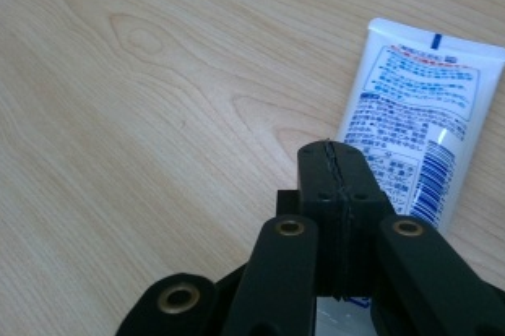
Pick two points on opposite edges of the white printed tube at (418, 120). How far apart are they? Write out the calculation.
True size ~ 5.1 cm
Endpoints: (351, 96), (477, 142)
Size in the image = sqrt((477 - 351)**2 + (142 - 96)**2) = 134 px
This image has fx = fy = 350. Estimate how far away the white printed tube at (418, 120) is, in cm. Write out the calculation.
Depth = focal length * true size / size in the image = 350 * 5.1 / 134 = 13.3 cm
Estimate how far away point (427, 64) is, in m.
0.15
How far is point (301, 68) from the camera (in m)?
0.17
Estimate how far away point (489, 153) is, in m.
0.14
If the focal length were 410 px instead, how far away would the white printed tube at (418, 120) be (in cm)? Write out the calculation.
Depth = focal length * true size / size in the image = 410 * 5.1 / 134 = 15.6 cm
